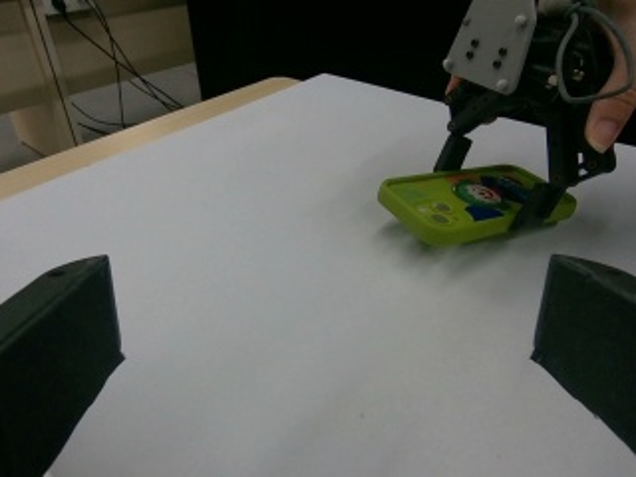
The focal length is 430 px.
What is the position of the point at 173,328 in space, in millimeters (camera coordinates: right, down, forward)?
(-89, 56, 260)

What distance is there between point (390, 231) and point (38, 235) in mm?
281

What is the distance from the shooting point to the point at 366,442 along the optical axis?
21.1 centimetres

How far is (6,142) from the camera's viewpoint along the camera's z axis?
1974 millimetres

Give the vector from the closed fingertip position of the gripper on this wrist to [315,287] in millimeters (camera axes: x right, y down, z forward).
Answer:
(-5, 26, 183)

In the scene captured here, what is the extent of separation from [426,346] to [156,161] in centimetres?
32.1

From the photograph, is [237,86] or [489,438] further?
[237,86]

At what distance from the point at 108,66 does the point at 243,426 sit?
1724 millimetres

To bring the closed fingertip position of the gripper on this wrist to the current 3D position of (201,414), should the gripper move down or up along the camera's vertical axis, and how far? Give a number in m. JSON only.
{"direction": "down", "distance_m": 0.083}

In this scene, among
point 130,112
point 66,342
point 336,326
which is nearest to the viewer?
point 66,342

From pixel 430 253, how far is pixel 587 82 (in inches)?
5.75

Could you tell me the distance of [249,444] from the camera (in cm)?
20.7

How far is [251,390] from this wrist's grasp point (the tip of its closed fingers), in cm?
14.4

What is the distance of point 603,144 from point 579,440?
16.8 centimetres

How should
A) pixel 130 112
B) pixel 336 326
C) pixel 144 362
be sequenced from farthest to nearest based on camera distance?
1. pixel 130 112
2. pixel 336 326
3. pixel 144 362

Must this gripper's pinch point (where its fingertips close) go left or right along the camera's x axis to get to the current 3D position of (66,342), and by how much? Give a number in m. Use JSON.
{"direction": "left", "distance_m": 0.044}

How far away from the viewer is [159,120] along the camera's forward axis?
0.564 m

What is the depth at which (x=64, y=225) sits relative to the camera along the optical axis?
340mm

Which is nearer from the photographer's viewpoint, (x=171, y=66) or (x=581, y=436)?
(x=581, y=436)

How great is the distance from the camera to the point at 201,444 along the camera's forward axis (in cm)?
20.5

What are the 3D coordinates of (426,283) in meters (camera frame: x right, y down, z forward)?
(0.075, 0.031, 0.306)

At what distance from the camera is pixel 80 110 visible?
2109mm

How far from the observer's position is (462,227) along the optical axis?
1.002 ft

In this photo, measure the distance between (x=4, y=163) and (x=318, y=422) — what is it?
2.136 meters

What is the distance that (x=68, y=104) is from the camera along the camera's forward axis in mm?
1524

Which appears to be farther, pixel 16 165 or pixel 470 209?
pixel 16 165

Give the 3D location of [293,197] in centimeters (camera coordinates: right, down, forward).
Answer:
(-2.3, -3.6, 38.8)
